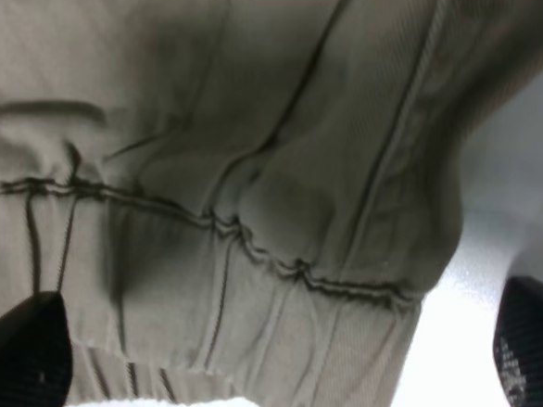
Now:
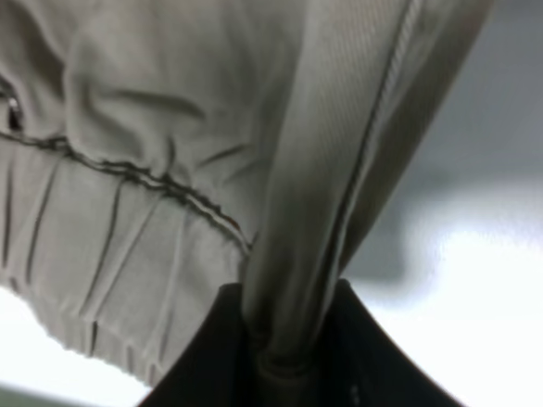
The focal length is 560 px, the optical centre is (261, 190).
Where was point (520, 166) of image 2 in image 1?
out of view
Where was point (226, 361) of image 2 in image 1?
on the gripper
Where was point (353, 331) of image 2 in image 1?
on the gripper
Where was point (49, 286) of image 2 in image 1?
out of view
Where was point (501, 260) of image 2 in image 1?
out of view
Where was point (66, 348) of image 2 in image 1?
out of view
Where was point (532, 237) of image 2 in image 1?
out of view
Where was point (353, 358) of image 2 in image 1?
on the gripper
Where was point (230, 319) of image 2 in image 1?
on the gripper
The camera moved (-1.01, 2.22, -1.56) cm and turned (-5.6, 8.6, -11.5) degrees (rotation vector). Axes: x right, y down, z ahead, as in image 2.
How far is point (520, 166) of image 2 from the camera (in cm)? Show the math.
Match in image 1: out of view, so can't triangulate
Depth ≈ 13.7 cm
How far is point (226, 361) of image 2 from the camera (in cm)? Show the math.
Match in image 1: it moves with the camera, so can't triangulate
Depth ≈ 9.1 cm
